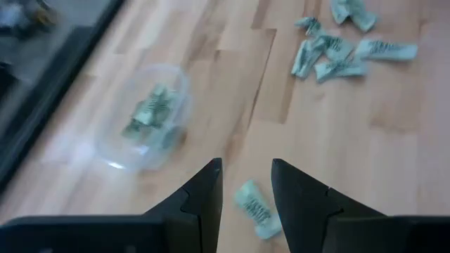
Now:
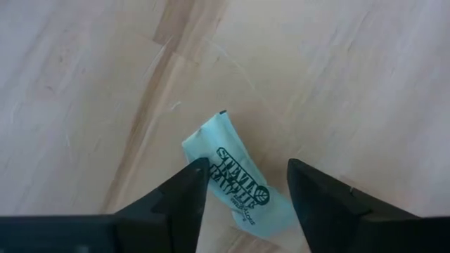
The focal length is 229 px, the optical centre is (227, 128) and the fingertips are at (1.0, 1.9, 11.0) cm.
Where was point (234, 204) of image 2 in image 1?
[255, 221]
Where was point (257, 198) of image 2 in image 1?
[265, 214]
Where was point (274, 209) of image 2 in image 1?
[273, 220]
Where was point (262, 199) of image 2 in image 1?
[268, 215]
